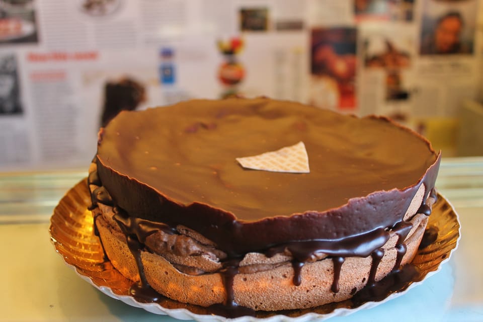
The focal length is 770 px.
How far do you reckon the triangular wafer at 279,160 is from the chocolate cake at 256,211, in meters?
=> Roughly 0.099 meters.
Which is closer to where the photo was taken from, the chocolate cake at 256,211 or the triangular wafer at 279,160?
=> The chocolate cake, by the look of it.
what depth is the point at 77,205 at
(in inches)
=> The camera is 25.1 inches from the point at 77,205.
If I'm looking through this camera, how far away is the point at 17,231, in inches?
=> Roughly 23.7 inches.
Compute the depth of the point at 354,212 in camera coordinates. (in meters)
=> Roughly 0.501 meters from the viewpoint.
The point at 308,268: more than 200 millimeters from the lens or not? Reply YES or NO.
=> YES.
